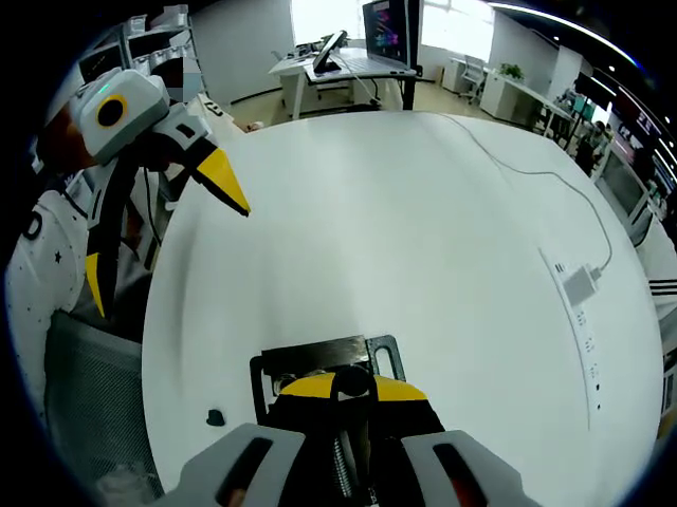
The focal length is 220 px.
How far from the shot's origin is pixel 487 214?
274 millimetres

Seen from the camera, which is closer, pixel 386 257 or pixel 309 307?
pixel 309 307

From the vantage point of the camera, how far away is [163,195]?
22.19 inches

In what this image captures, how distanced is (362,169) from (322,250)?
16.1 cm

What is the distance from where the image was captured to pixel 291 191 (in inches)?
11.94

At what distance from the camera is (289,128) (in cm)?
42.0

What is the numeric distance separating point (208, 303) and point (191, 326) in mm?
36

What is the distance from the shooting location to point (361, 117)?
0.431m

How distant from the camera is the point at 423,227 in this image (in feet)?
0.862

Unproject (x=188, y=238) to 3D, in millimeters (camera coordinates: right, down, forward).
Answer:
(-239, -46, 271)

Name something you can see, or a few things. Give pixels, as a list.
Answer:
- dark stopper (353,383)

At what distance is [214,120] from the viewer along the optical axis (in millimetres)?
628

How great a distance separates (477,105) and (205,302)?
166.63 inches

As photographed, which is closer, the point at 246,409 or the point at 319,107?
the point at 246,409

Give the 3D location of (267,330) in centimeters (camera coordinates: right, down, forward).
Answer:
(-8.1, 6.1, 20.6)

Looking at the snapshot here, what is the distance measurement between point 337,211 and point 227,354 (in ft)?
0.694

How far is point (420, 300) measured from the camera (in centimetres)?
21.7

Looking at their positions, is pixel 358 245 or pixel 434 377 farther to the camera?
pixel 358 245
